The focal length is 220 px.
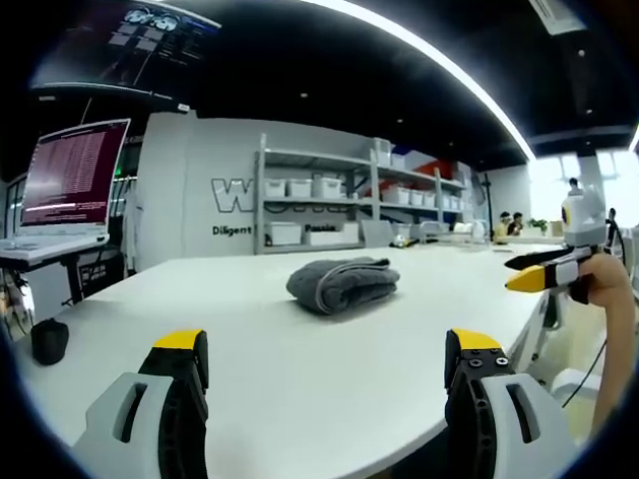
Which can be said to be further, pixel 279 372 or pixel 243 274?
pixel 243 274

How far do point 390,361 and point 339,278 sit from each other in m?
0.150

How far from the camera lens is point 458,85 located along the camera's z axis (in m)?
1.966

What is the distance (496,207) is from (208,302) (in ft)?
21.733

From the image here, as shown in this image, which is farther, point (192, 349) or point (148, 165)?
point (148, 165)

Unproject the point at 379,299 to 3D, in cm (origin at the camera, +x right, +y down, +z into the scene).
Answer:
(10.9, 11.1, 37.2)

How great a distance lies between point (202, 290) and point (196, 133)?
2.914 meters

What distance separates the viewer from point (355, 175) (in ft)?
11.172

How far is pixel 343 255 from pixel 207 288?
2.620 ft

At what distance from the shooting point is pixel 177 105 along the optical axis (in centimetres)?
34.3

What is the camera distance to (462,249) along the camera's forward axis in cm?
110.1

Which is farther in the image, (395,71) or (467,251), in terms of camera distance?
(395,71)

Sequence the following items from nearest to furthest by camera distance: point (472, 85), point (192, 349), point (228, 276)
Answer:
1. point (192, 349)
2. point (228, 276)
3. point (472, 85)

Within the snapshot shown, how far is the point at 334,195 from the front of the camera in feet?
8.592

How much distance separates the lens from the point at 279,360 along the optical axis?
0.625ft

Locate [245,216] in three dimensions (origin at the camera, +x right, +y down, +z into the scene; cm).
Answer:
(-100.0, -30.7, 277.2)

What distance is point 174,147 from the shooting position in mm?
2093

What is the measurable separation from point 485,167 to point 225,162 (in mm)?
6253

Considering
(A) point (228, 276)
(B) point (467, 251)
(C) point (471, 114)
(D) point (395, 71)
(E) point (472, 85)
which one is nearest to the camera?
(A) point (228, 276)

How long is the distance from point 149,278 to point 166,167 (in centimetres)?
230.8

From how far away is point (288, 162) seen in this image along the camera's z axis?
278.0 centimetres

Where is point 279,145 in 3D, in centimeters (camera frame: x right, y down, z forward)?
(-59.1, -138.4, 292.9)

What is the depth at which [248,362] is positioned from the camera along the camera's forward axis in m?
0.183
